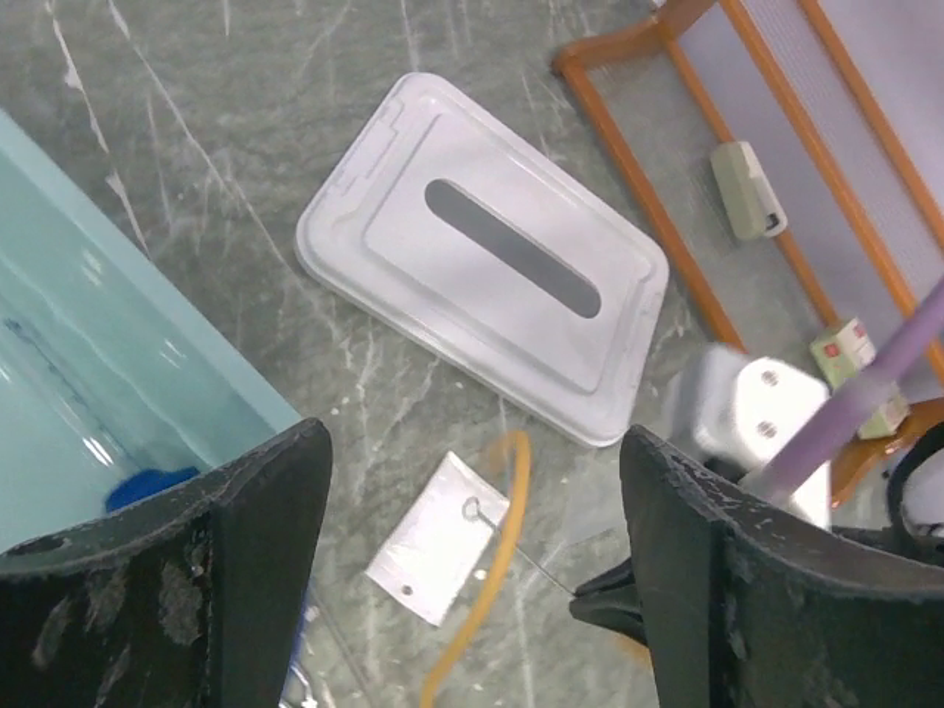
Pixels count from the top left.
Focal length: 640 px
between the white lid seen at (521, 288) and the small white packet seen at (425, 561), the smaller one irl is the small white packet.
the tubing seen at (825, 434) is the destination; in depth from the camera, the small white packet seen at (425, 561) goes closer
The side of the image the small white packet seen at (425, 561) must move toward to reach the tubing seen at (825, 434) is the right.
